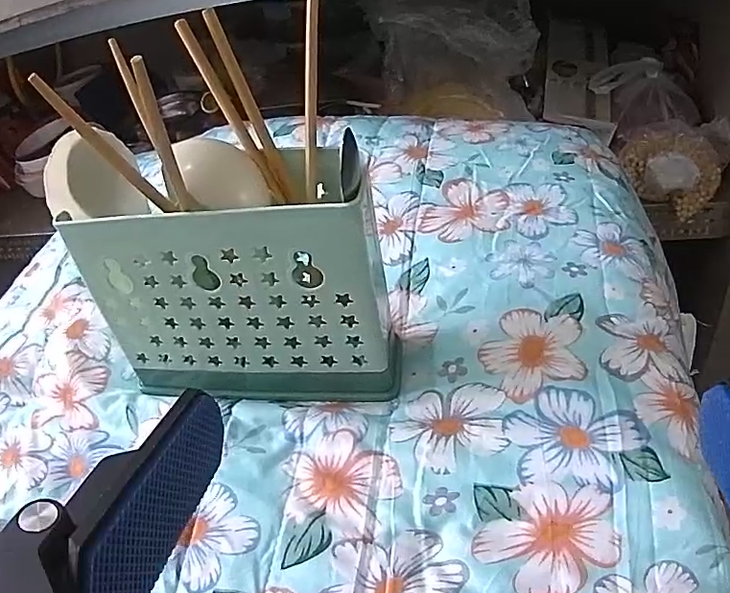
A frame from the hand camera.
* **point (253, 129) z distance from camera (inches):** 13
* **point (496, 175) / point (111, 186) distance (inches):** 12
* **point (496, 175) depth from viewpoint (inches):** 19
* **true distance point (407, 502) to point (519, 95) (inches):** 24
